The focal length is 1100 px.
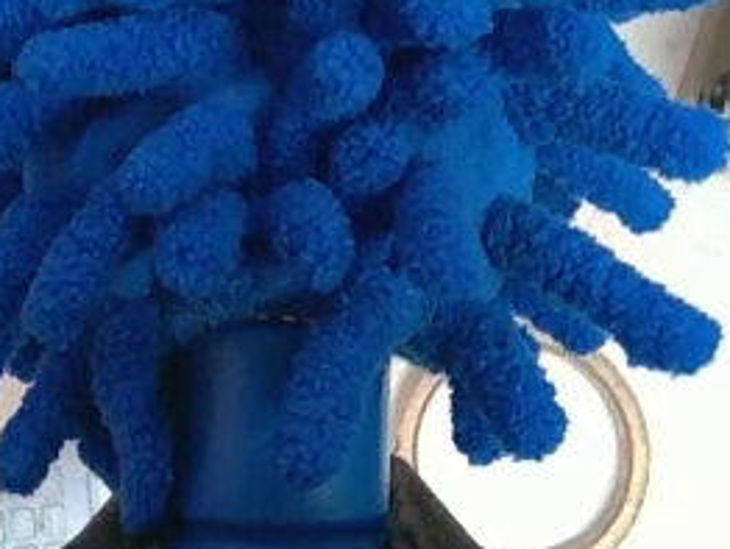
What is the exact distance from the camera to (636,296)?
0.107 metres

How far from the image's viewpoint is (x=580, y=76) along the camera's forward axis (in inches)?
4.27

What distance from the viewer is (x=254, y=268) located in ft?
0.346

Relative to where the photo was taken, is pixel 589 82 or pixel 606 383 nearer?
pixel 589 82

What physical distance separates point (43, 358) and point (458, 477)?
29.5 centimetres

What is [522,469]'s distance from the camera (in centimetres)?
39.8

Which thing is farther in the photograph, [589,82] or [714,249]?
[714,249]

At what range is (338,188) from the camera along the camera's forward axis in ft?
0.346

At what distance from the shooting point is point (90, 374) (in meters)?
0.114

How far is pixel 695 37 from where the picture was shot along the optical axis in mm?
432

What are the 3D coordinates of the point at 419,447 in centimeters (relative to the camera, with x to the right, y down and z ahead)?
(1.9, 6.2, 39.2)

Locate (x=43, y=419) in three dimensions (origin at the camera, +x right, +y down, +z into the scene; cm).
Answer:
(-3.5, 1.6, 11.5)

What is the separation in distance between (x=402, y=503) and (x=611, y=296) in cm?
3.5

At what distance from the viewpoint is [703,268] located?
16.45 inches

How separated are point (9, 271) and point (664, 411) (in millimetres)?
335

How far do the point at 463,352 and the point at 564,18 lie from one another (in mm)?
33

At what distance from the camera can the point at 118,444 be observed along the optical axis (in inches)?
4.42

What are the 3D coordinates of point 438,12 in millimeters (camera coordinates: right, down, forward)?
(7, -24, 102)
